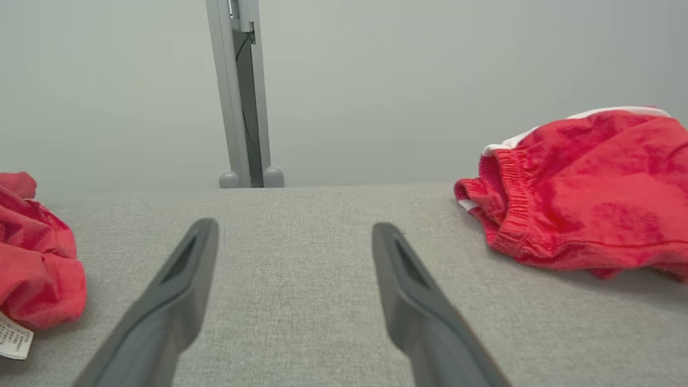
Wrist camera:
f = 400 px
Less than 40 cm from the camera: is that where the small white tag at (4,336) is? Yes.
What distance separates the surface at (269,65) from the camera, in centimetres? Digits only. 67.0
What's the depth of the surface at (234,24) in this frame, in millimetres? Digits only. 646
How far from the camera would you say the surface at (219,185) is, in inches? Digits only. 29.4
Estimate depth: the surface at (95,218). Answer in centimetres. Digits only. 34.7
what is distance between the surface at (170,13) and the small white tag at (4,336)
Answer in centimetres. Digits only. 56.4
